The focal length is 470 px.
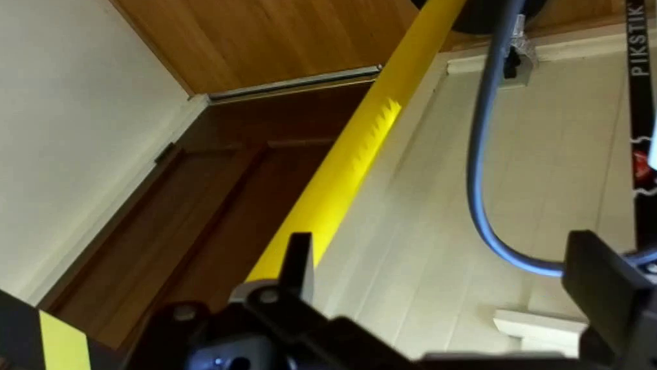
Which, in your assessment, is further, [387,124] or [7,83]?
[7,83]

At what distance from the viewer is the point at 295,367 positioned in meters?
0.10

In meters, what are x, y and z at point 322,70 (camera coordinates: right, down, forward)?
(-0.017, -0.339, 1.415)

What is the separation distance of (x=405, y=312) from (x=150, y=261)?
2.476ft

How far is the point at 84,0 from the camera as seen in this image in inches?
58.28

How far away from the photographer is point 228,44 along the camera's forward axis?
1495 mm

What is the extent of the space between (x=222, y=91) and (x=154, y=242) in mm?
637

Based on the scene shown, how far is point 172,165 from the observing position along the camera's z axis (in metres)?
1.51

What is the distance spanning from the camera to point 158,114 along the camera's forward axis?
162.6 centimetres

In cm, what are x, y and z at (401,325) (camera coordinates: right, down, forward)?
(11.2, 21.5, 71.9)

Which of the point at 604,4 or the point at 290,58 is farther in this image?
the point at 290,58

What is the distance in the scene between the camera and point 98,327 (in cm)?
115.2

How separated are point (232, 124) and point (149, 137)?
0.29 metres

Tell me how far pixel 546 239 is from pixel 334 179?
0.35m

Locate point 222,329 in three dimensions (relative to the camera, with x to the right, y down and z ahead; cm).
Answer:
(-2.5, 3.4, 11.2)

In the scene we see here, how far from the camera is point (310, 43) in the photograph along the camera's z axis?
1.36 meters

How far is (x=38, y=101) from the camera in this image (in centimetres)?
135.0

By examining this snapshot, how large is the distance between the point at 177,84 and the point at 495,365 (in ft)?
5.71

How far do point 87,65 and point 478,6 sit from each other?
3.729 feet

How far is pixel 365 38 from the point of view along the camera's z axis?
49.89 inches

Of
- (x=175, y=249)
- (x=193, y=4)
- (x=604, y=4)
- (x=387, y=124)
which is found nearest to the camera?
(x=387, y=124)

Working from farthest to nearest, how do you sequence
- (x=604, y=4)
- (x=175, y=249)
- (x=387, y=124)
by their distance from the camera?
(x=175, y=249), (x=604, y=4), (x=387, y=124)

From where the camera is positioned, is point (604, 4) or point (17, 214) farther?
point (17, 214)
